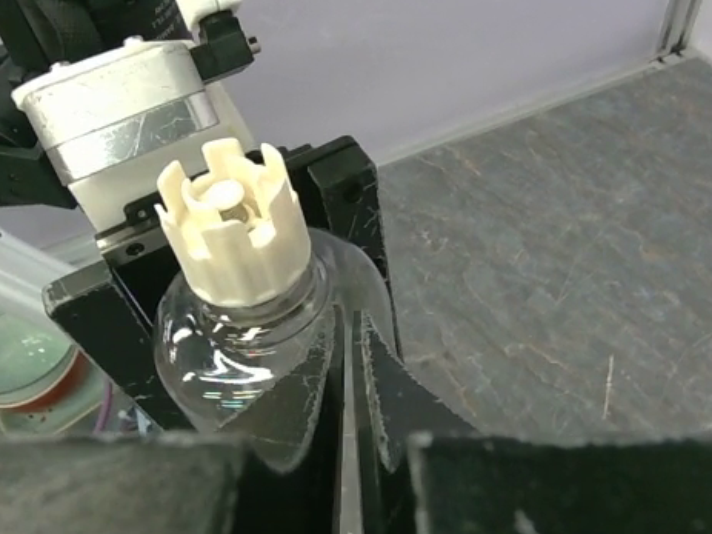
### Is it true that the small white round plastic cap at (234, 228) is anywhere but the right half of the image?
yes

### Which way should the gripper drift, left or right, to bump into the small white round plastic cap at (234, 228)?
left

